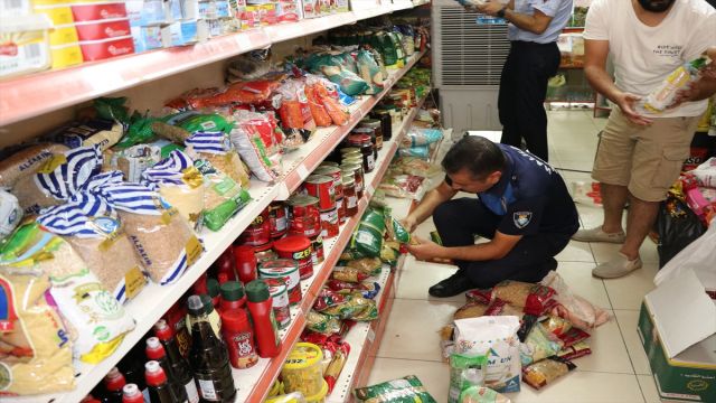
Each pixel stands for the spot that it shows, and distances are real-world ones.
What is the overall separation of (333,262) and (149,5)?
134 cm

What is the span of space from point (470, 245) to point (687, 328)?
106 cm

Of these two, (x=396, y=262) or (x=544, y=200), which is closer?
(x=544, y=200)

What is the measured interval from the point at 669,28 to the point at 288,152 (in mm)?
2174

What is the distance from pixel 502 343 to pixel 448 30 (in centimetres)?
329

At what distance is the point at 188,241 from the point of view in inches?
47.6

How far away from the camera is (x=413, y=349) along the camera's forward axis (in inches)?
109

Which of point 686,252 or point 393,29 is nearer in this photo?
point 686,252

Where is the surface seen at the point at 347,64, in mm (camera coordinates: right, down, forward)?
(-59, -764, 3066)

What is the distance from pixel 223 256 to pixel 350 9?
144cm

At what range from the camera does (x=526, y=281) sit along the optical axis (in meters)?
2.93

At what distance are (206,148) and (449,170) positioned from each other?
1277 millimetres

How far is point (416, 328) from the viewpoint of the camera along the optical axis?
2.95 m

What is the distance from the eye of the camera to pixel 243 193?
4.99ft

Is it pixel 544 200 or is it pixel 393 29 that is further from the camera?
pixel 393 29

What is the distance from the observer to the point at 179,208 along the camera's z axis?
4.17 ft

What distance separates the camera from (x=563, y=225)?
115 inches

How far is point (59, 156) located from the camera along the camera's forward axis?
119cm

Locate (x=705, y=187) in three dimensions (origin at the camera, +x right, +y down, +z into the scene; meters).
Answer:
(1.97, -0.08, 3.12)

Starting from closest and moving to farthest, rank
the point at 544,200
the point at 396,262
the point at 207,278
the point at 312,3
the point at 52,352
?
the point at 52,352, the point at 207,278, the point at 312,3, the point at 544,200, the point at 396,262

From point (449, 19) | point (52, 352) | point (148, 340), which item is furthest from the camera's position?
point (449, 19)

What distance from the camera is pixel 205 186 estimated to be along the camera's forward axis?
1.42 metres

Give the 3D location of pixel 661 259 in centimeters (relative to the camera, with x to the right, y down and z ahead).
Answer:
(184, 35, 333)
